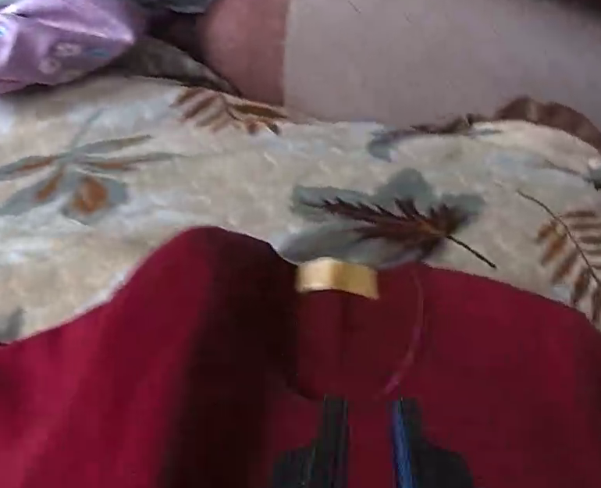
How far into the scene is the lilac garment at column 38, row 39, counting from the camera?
roughly 377 mm
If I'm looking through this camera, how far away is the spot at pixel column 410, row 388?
roughly 239 mm
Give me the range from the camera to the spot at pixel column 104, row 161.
roughly 383 mm
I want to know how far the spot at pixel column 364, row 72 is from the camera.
roughly 468 mm
